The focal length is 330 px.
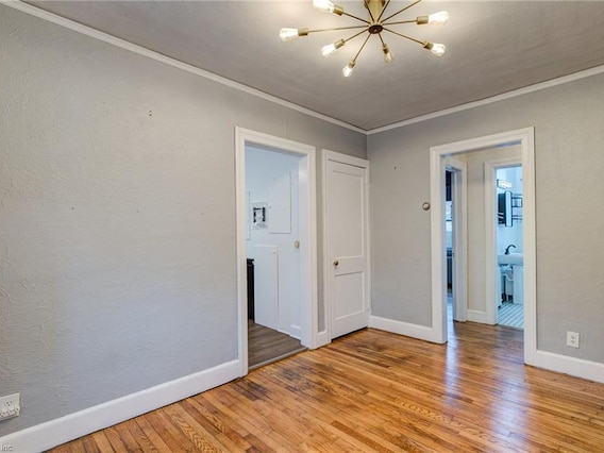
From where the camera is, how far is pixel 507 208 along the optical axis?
18.9 feet

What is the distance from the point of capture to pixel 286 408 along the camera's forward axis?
2.31 meters

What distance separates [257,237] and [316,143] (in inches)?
59.9

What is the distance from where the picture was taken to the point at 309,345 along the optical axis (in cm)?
343

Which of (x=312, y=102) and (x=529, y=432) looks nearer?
(x=529, y=432)

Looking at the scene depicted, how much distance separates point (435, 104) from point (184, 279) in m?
2.90

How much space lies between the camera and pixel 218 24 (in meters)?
2.07

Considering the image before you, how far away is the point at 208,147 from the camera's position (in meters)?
2.68

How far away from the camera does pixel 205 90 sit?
2.67 m

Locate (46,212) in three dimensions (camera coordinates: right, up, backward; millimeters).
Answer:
(-1485, 84, -1980)

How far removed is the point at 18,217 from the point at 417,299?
3.52 meters

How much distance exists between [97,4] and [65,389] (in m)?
2.25

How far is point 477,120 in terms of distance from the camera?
10.6 ft

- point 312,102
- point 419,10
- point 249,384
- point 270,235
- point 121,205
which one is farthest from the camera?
point 270,235

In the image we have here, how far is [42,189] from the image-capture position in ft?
6.46

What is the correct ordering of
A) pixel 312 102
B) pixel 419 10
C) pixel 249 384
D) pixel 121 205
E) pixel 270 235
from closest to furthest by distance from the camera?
pixel 419 10 → pixel 121 205 → pixel 249 384 → pixel 312 102 → pixel 270 235

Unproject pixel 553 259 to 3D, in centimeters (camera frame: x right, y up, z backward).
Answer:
(218, -29, -275)

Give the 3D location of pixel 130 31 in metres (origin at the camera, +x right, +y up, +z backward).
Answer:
(-1.09, 1.25, -2.15)

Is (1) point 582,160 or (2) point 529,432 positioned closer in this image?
(2) point 529,432

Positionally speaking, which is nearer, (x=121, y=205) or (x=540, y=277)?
(x=121, y=205)

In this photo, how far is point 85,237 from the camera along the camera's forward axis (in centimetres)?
211

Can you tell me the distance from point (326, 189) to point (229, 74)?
59.8 inches

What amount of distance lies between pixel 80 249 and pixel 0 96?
918 millimetres
